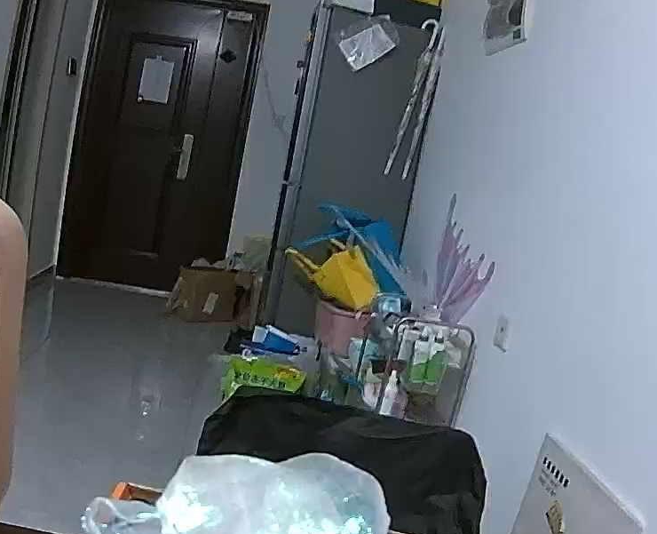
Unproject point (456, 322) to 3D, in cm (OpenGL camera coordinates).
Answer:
(42.6, -17.5, -217.2)

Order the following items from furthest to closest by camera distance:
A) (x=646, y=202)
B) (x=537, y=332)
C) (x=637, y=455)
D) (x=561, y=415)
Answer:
(x=537, y=332) → (x=561, y=415) → (x=646, y=202) → (x=637, y=455)

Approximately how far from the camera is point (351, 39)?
284.2 cm

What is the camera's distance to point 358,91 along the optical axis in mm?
2884

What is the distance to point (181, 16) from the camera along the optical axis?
4.389 m

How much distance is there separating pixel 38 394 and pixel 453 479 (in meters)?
1.966

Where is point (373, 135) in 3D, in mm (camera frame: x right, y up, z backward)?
(205, 586, -2928)

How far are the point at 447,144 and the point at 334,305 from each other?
2.596 feet

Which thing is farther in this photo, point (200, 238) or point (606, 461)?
point (200, 238)

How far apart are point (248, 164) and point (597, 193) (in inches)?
135.63

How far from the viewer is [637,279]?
4.056 feet

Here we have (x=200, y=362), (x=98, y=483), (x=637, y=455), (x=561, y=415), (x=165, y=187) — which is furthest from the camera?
(x=165, y=187)

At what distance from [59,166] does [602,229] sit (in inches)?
147.32

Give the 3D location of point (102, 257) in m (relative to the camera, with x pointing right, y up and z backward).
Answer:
(-1.607, 0.091, -4.576)

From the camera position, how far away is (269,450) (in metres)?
1.117

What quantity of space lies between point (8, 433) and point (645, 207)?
123.4 centimetres

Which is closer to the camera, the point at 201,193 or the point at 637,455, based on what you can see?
the point at 637,455

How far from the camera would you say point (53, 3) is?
11.659 feet

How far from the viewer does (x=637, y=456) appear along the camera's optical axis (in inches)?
43.51

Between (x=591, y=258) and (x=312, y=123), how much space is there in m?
1.700

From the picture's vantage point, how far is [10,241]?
0.352 m

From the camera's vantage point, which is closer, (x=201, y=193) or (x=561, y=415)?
(x=561, y=415)

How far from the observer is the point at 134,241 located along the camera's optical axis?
15.080ft
